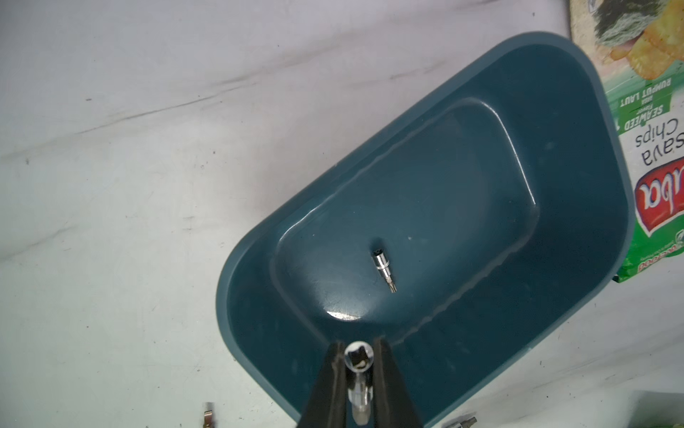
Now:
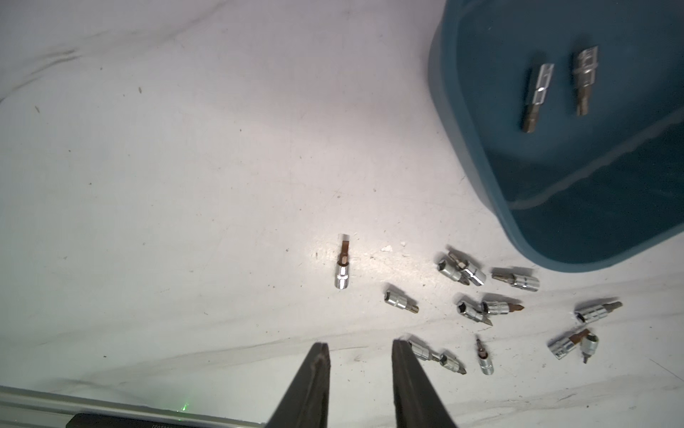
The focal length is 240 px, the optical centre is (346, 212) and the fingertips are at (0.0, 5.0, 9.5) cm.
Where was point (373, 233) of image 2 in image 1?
[238, 397]
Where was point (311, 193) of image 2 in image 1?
[169, 371]
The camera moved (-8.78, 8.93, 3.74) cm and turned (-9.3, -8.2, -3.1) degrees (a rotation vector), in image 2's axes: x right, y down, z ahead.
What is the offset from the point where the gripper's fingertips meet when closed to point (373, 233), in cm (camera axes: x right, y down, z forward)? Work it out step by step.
Same point in image 1: (238, 397)
Lens distortion: small, but non-square pixels can throw off triangulation
Estimated depth ≈ 19.5 cm
Right of the camera = (x - centre x) × depth / focal length = (373 - 346) × 19.5 / 240 = 2.2 cm
Down from the camera = (y - centre y) × depth / focal length = (233 - 212) × 19.5 / 240 = 1.7 cm
Offset = (right, down, depth) - fingertips = (2.2, 1.7, 19.5) - (0.0, 5.0, 9.5) = (2.2, -3.3, 10.0) cm
Would closing now pinch that exact spot? no
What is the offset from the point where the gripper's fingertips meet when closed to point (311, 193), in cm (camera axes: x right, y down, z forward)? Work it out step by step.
Same point in image 1: (169, 371)
Lens distortion: small, but non-square pixels can throw off triangulation
Estimated depth ≈ 18.3 cm
Right of the camera = (x - centre x) × depth / focal length = (311 - 346) × 18.3 / 240 = -2.7 cm
Down from the camera = (y - centre y) × depth / focal length = (193 - 212) × 18.3 / 240 = -1.4 cm
Offset = (right, down, depth) - fingertips = (-2.7, -1.4, 18.3) - (0.0, 5.0, 9.5) = (-2.7, -6.4, 8.8) cm
Would closing now pinch that exact spot? no
